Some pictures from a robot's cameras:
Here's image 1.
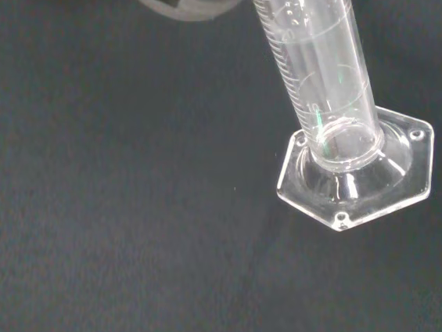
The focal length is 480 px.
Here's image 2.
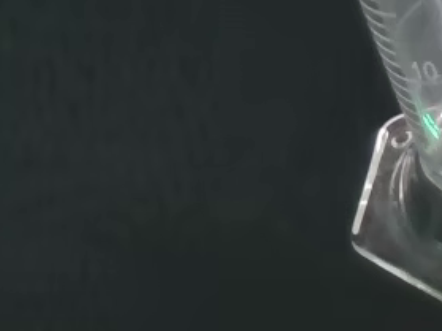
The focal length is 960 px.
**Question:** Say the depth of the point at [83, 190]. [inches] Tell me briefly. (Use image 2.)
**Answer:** Looks like 13.8 inches.

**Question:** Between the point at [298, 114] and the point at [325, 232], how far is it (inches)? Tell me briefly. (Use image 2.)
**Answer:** 2.3 inches or so.

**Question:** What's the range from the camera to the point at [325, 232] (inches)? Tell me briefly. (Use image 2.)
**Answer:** 15.8 inches from the camera.

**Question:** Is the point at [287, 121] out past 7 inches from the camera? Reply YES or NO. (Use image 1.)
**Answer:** YES

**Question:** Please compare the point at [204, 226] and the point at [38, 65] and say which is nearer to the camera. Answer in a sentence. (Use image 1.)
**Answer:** The point at [38, 65] is closer.

